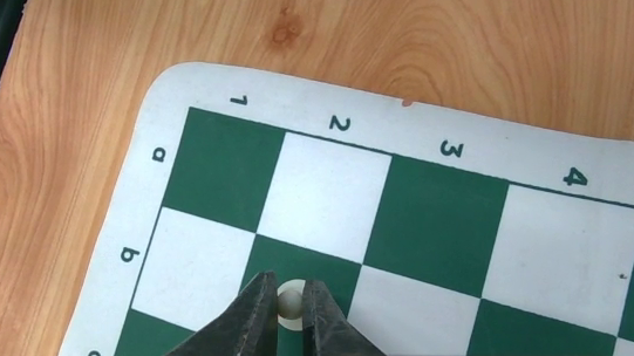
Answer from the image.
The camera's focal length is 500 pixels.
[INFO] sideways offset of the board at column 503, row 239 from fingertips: right 6 cm
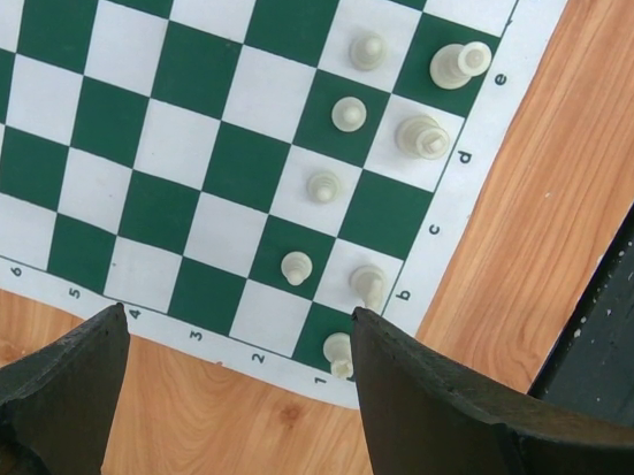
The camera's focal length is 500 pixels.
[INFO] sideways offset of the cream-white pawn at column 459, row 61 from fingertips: right 10 cm
